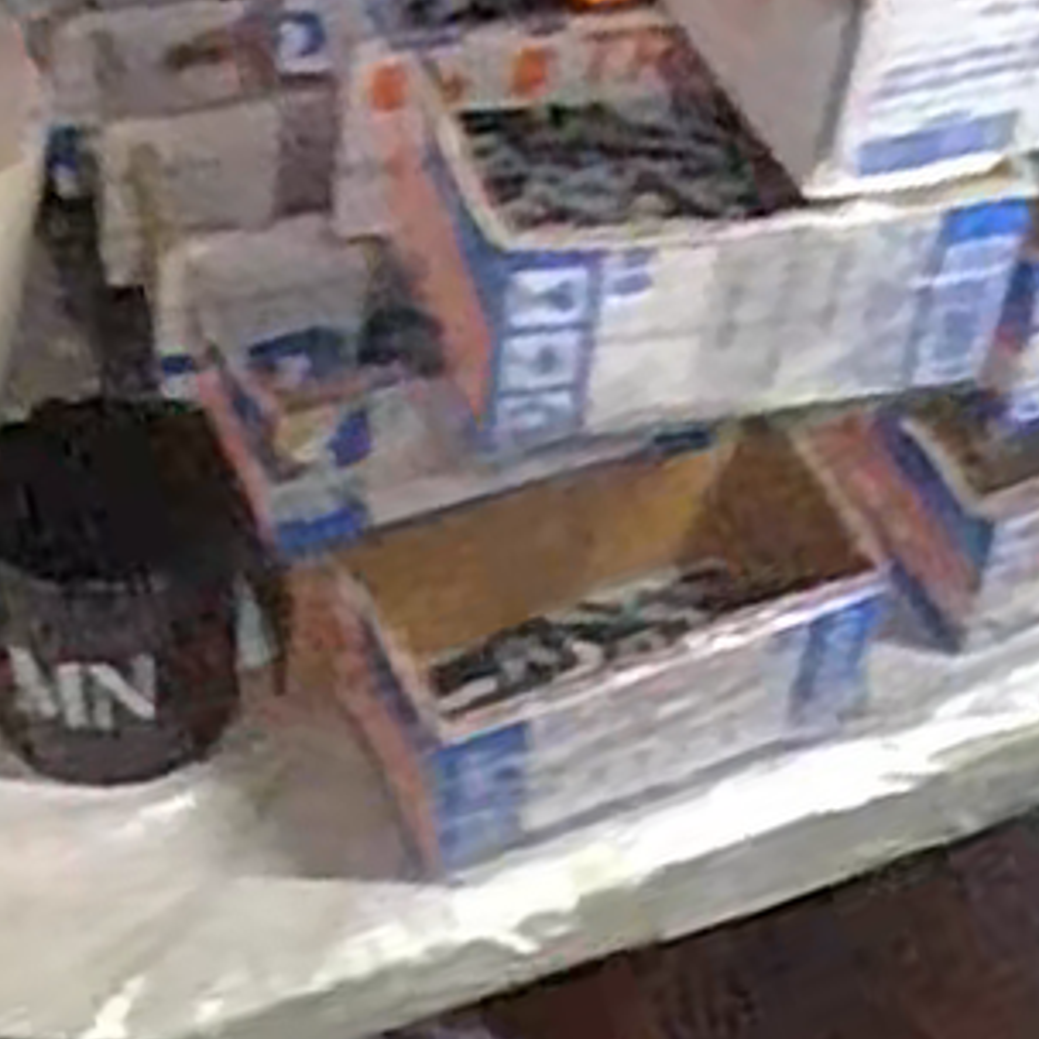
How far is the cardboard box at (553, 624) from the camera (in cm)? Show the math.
Edge pixels: (352, 734), (858, 537)
Actual size ≈ 17.1 cm
Size in the image = √((858 − 352)² + (734 − 537)²) = 543 px
Focal length ≈ 2400 px
Depth = focal length × actual size / size in the image = 2400 × 17.1 / 543 = 75.6 cm
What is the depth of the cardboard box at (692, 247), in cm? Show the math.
Edge pixels: (399, 263), (1034, 190)
Actual size ≈ 17.9 cm
Size in the image = √((1034 − 399)² + (263 − 190)²) = 639 px
Depth = focal length × actual size / size in the image = 2400 × 17.9 / 639 = 67.2 cm
